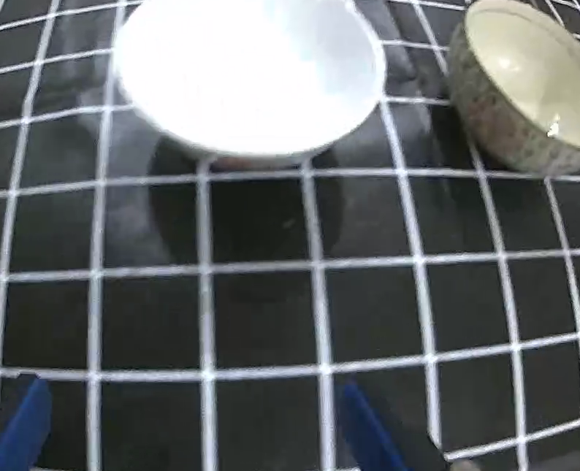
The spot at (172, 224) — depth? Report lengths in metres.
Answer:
0.217 metres
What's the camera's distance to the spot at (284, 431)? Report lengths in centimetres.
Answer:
18.8 centimetres
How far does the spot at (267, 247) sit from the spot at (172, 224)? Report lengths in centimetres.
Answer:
4.9 centimetres
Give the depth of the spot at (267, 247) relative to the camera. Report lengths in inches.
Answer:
8.6 inches
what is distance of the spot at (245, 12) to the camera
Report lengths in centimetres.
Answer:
21.5 centimetres
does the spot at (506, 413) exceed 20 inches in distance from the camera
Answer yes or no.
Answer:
no
